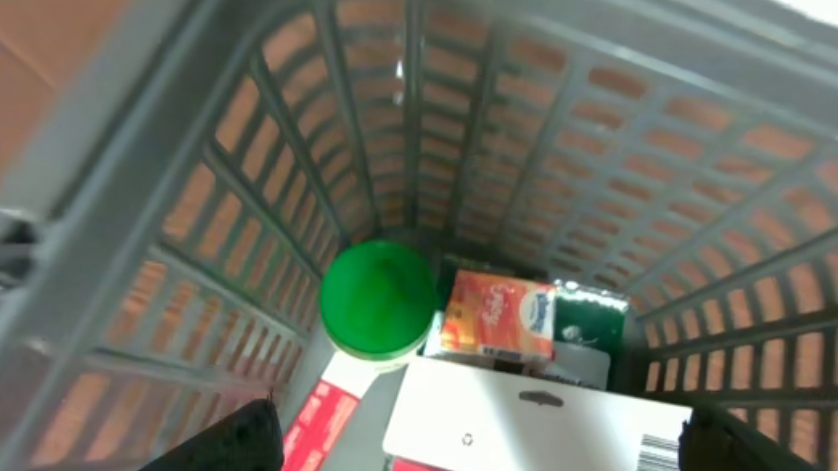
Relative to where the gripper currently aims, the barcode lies 3.7 in right and 6.2 in down.
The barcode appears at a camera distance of 10.8 in.
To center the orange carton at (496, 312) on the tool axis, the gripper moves 0.3 in right and 4.7 in down.
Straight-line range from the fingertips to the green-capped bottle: 7.8 in.
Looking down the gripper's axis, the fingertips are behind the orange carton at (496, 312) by 8.4 in.
